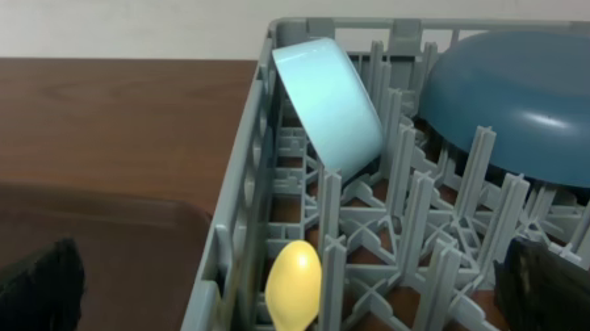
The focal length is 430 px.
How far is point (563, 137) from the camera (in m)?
0.28
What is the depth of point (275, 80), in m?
0.38
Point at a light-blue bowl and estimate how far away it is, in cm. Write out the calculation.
Pixel: (319, 76)
Opposite edges: (302, 43), (363, 167)
Size in the image = sqrt((363 - 302)**2 + (167 - 43)**2) = 138 px
Actual size ~ 9.9 cm
Distance = focal length * actual size / size in the image = 430 * 9.9 / 138 = 30.8 cm
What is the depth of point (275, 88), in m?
0.39
